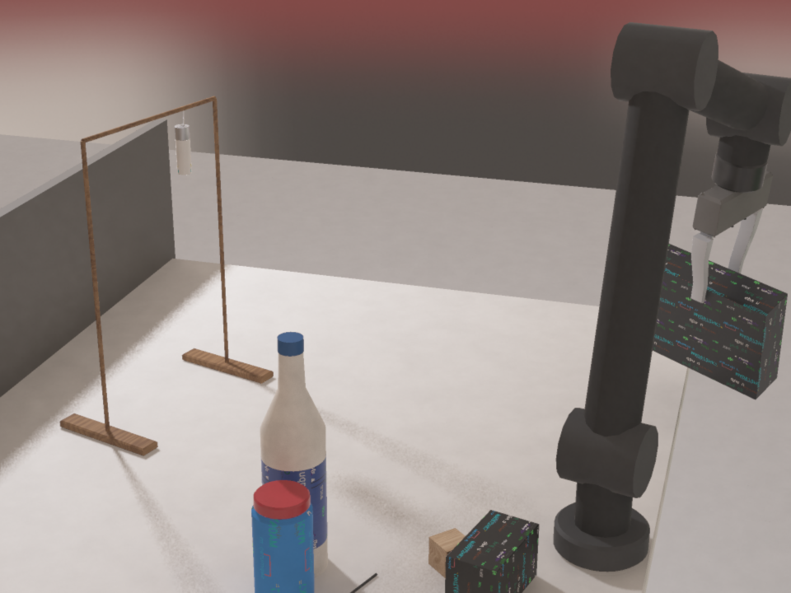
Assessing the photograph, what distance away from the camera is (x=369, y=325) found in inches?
90.08

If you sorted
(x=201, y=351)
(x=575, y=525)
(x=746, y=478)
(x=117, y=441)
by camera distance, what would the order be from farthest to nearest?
(x=746, y=478) > (x=201, y=351) > (x=117, y=441) > (x=575, y=525)

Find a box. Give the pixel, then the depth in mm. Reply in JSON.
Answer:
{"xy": [721, 325], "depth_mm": 1909}

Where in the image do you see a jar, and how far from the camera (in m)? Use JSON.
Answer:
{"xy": [283, 539], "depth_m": 1.480}

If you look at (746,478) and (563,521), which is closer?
(563,521)

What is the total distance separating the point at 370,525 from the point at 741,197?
672 millimetres

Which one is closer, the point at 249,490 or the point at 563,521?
the point at 563,521

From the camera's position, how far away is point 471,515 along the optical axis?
1.73m

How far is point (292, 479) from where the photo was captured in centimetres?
153.9

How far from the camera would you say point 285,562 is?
4.894 feet

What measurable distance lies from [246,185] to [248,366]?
396.8cm

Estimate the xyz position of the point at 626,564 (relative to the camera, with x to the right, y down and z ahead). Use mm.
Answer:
(277, 322, 1612)

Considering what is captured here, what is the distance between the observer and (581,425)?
5.234 feet

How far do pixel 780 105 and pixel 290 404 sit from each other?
748 mm

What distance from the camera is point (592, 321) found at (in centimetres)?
231.0

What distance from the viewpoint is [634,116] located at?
4.976 ft

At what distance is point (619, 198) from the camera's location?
1541 mm

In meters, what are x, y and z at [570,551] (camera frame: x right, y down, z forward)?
(0.211, 0.308, 1.621)

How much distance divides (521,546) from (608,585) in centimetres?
13.1
